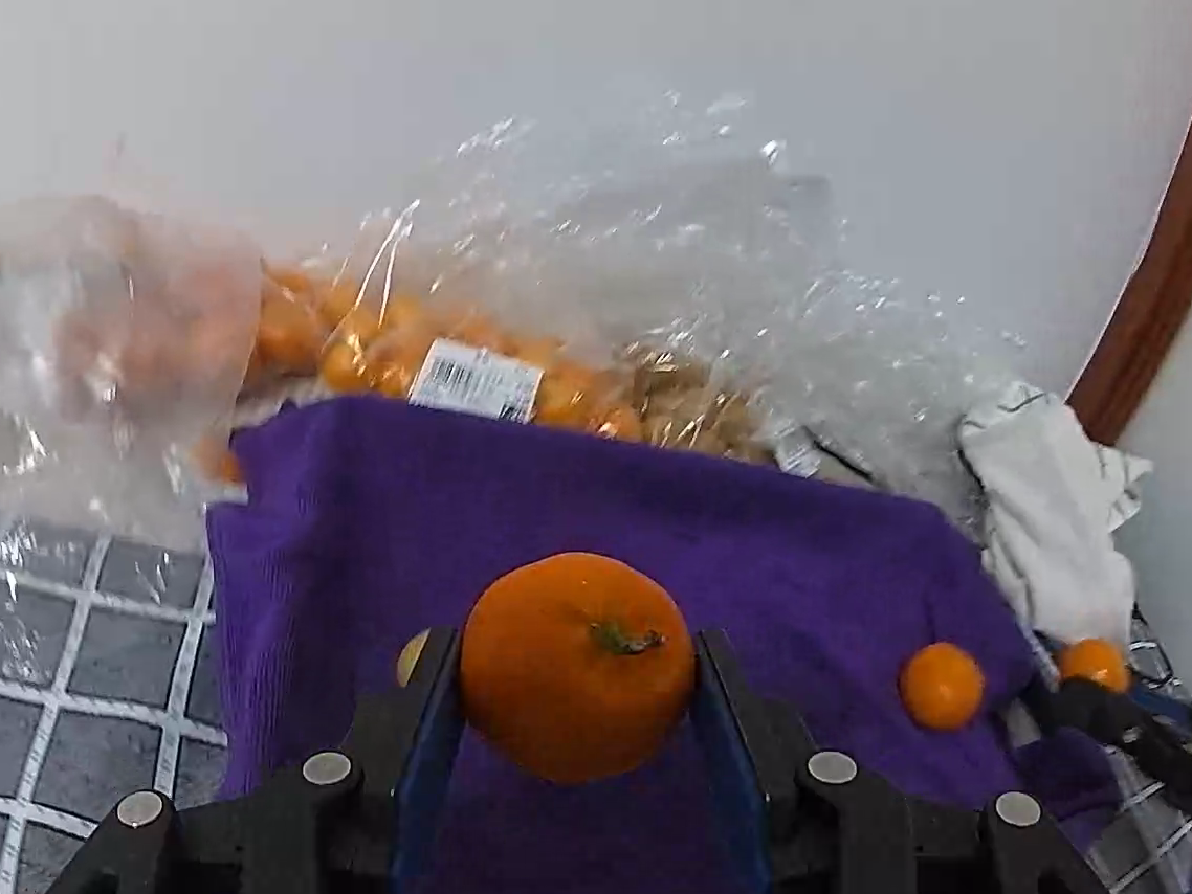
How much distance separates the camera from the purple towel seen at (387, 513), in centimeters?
Roughly 22.9 cm.
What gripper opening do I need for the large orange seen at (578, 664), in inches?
Roughly 1.6 in.
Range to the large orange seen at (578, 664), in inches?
Roughly 4.0 in.
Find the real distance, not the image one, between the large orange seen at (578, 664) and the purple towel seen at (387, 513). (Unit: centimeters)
Roughly 14.7 cm.
